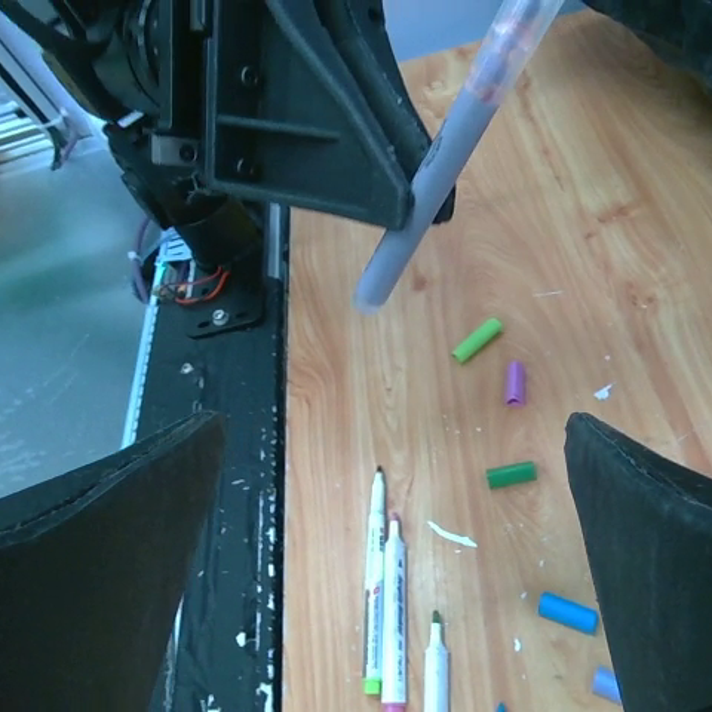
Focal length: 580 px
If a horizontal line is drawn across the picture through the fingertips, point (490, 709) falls below it.
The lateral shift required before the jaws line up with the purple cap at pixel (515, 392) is 0.073 m right.
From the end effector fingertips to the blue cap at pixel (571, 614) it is 0.220 m.
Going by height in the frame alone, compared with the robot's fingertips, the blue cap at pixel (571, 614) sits lower.
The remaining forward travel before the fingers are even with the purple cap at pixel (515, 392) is 0.150 m.
